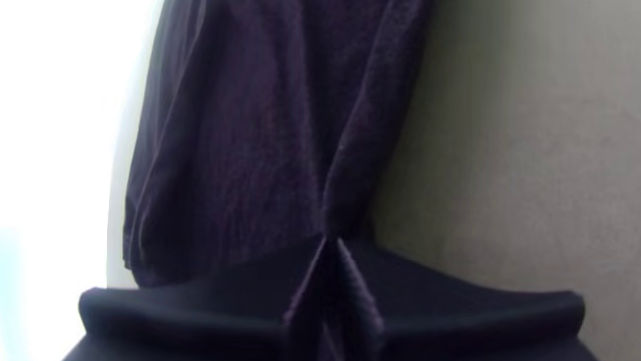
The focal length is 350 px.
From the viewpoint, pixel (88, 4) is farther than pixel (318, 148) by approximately 12 inches.
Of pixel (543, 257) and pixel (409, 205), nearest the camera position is pixel (543, 257).
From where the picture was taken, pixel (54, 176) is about 19 inches away.
